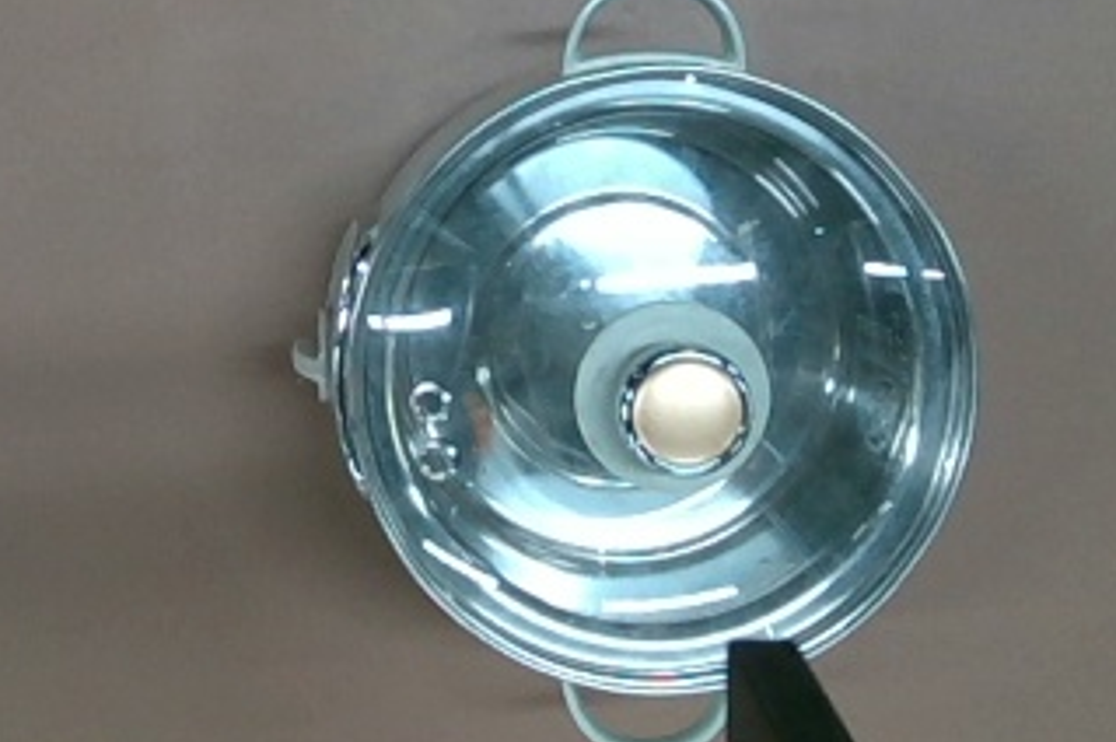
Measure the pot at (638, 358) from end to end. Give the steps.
True size ≈ 24.4 cm
Edges: (428, 146), (881, 599)
Size in the image = √((881 − 428)² + (599 − 146)²) = 641 px
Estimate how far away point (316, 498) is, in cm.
64.3
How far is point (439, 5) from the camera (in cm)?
63.7
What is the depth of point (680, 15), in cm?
63.7
